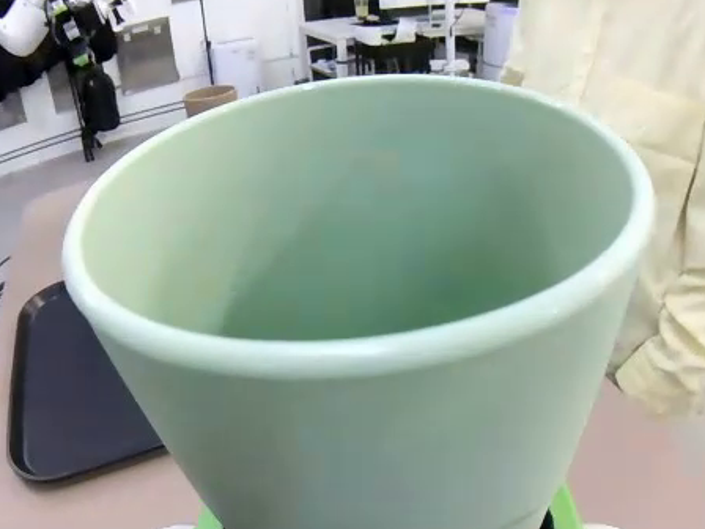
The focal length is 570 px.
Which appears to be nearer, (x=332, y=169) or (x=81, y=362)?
(x=332, y=169)

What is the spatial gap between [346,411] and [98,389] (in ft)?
1.793

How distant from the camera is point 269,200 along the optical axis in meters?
0.120

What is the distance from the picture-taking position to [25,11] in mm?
858

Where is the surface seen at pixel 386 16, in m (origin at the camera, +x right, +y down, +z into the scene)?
(0.186, -1.470, 3.167)

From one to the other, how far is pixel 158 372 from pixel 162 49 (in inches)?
164.47

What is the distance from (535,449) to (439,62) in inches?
125.16

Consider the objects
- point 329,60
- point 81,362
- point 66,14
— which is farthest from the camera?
point 329,60

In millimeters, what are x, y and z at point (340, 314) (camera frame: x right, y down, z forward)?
(-3, 12, 138)

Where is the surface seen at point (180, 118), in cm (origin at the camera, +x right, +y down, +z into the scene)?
(-126.3, -108.1, 399.3)

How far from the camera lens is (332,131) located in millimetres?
118

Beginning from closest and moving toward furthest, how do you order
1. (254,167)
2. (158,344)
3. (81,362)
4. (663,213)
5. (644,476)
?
(158,344)
(254,167)
(644,476)
(81,362)
(663,213)

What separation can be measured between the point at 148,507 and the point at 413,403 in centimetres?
42.7

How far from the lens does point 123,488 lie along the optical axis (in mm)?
422

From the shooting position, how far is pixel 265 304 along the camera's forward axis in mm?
129

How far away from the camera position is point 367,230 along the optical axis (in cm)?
12.8

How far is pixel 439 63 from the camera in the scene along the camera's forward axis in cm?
300.1

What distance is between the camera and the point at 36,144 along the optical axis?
11.429 ft

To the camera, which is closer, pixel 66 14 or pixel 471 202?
pixel 471 202

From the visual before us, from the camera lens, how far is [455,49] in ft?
9.937

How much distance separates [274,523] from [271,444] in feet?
0.075

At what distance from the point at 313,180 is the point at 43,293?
677 mm
